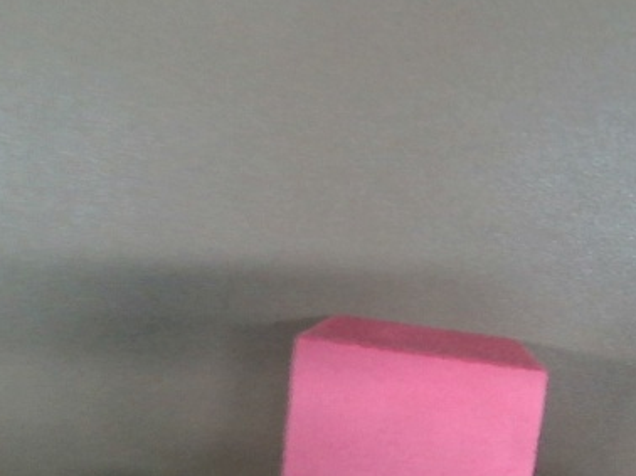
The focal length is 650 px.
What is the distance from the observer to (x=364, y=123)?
0.210m

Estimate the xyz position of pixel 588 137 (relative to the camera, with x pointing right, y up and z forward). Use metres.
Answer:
(0.084, 0.032, 0.196)

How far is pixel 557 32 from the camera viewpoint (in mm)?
199

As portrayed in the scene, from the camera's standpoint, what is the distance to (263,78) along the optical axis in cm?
21.6

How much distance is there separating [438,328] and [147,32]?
0.134m

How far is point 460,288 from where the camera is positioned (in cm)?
20.3

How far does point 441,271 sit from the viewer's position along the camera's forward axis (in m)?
0.204

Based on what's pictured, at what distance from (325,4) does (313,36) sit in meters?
0.011

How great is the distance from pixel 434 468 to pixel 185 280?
0.358 ft

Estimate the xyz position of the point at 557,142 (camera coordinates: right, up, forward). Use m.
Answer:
(0.075, 0.030, 0.198)

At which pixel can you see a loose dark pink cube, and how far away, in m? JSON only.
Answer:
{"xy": [413, 454], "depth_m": 0.147}

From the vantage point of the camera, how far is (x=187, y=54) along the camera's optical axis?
22.1cm

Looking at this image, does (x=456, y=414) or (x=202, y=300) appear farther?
(x=202, y=300)

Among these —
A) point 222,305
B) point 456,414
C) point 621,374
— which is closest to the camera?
point 456,414

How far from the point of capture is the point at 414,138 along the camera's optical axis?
207 millimetres

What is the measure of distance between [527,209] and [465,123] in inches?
1.32

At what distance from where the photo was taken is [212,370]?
0.218 meters

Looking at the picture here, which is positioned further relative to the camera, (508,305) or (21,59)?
(21,59)
